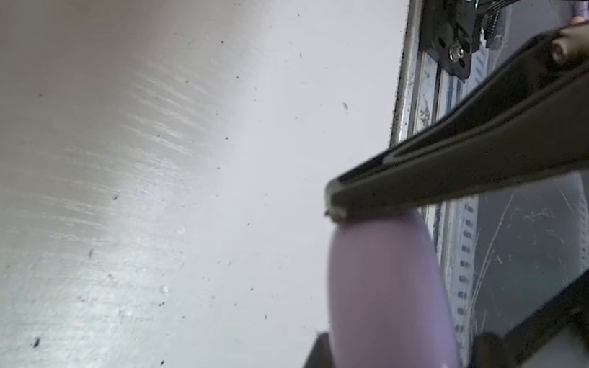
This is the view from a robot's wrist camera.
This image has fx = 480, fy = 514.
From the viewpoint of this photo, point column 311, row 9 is 26.9 cm away.
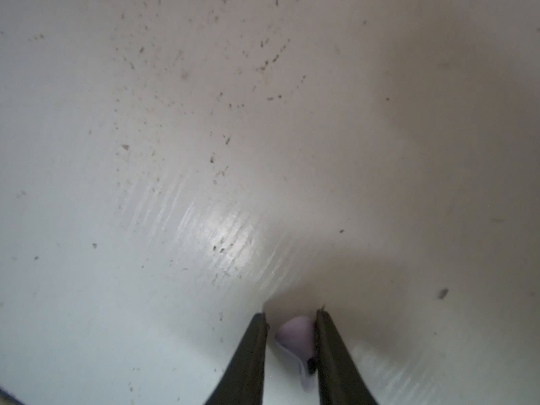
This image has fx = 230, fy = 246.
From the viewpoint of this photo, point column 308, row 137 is 8.6 cm away.
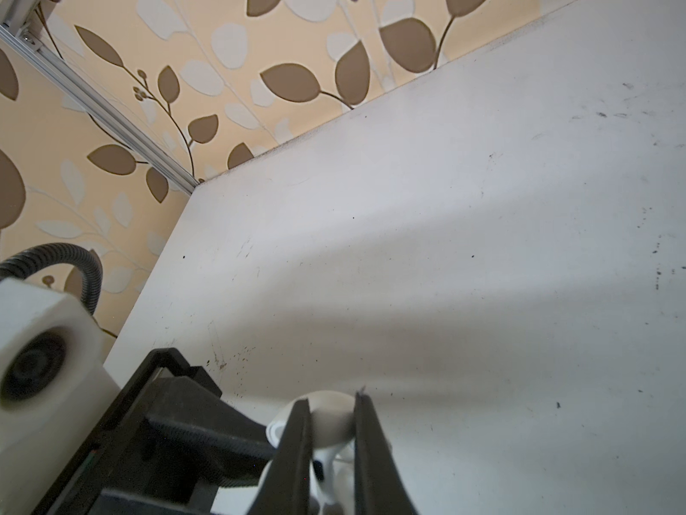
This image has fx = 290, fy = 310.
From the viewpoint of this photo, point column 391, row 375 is 26.1 cm away.
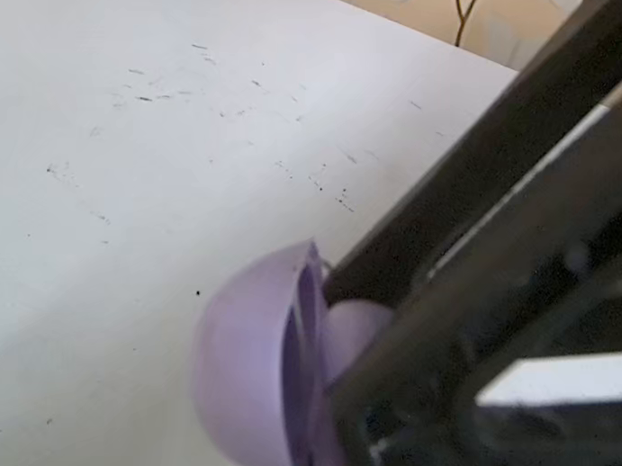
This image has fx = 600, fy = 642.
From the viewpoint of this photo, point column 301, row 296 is 9.4 cm away.
